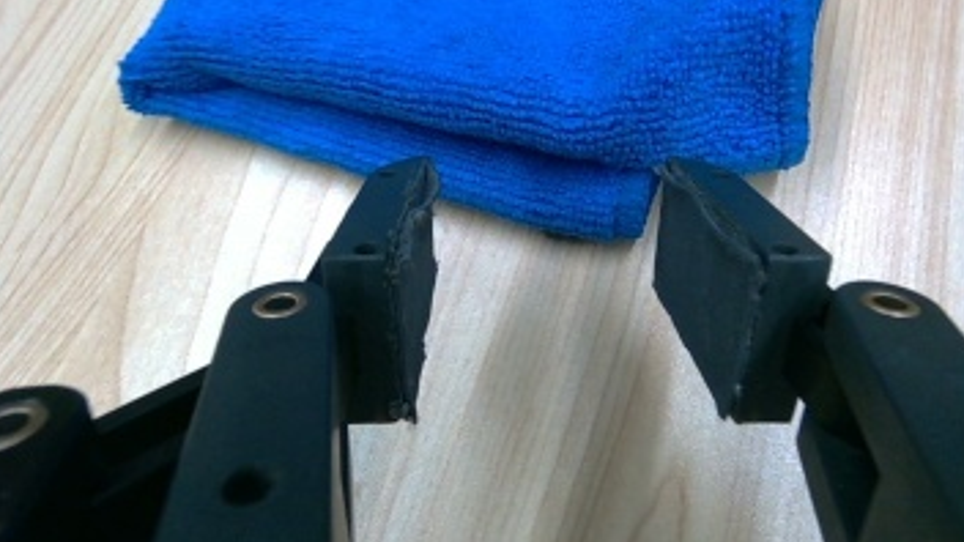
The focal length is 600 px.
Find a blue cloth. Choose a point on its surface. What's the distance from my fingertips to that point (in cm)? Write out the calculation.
Where the fingertips would meet: at (533, 196), depth ≈ 10.8 cm
Blue cloth: at (551, 39), depth ≈ 13.2 cm
Ahead = object depth - fingertip depth = 13.2 - 10.8 = 2.4 cm
Right of the fingertips ≈ 0.5 cm
Down from the fingertips ≈ -3.6 cm
Distance = sqrt(ahead^2 + right^2 + down^2) = sqrt(2.4^2 + 0.5^2 + (-3.6)^2) = 4.4 cm
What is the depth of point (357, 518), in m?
0.114
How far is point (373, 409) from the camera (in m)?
0.082
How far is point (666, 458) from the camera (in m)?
0.112
